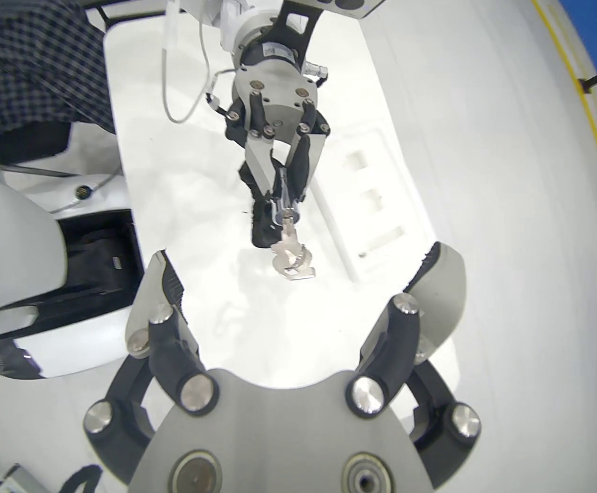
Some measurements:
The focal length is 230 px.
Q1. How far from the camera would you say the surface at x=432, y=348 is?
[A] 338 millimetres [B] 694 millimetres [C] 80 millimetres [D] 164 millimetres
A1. C

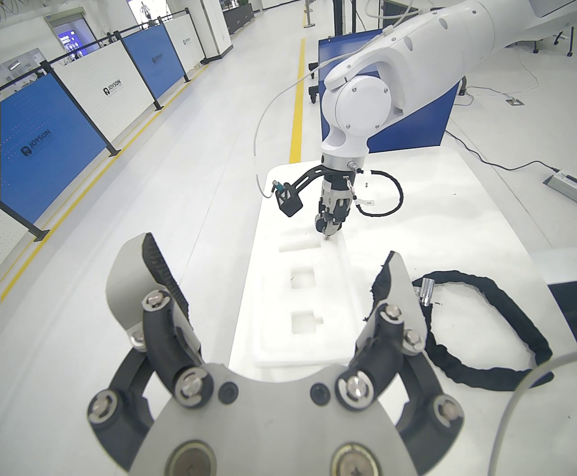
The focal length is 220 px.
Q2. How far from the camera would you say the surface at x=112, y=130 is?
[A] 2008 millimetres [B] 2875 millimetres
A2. B

